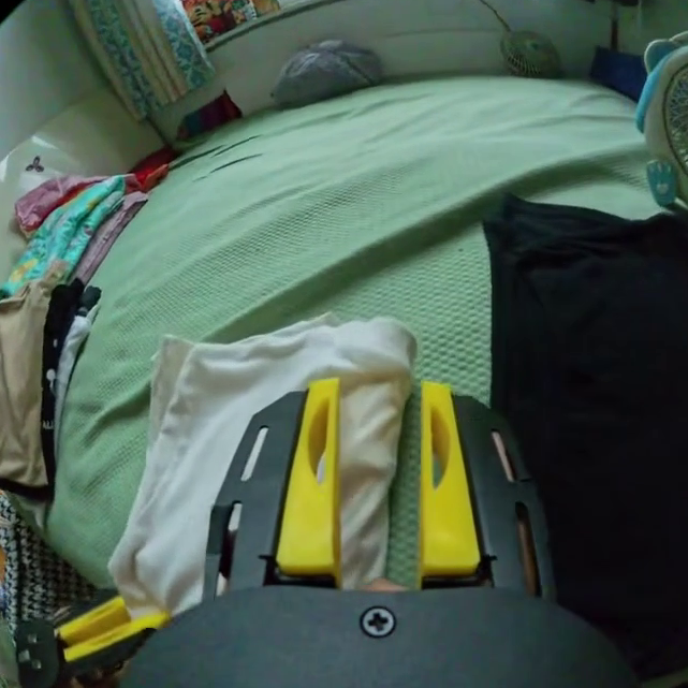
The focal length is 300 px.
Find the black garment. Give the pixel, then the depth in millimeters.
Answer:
[633,388], 152 millimeters

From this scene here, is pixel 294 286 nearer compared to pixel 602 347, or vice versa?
pixel 602 347

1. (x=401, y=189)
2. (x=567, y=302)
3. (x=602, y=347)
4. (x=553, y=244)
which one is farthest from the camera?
(x=401, y=189)

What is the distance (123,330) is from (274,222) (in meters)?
0.30

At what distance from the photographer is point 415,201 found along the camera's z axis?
0.37 m

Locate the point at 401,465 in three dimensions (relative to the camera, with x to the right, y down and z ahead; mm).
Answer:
(40, 84, 195)

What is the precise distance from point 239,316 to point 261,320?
2.7 cm

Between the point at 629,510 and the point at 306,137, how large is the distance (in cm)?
94.6

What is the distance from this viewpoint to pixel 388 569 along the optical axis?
0.16 m

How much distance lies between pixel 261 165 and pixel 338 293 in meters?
0.56

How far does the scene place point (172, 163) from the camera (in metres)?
1.16

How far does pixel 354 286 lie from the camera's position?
30.5 centimetres

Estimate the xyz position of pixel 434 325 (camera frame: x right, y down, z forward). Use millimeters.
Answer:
(76, -17, 247)

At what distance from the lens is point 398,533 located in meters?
0.17

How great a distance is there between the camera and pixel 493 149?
40.7 cm

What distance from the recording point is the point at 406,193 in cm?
38.8

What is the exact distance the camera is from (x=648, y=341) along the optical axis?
0.16 m

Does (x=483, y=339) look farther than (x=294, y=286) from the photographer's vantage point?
No
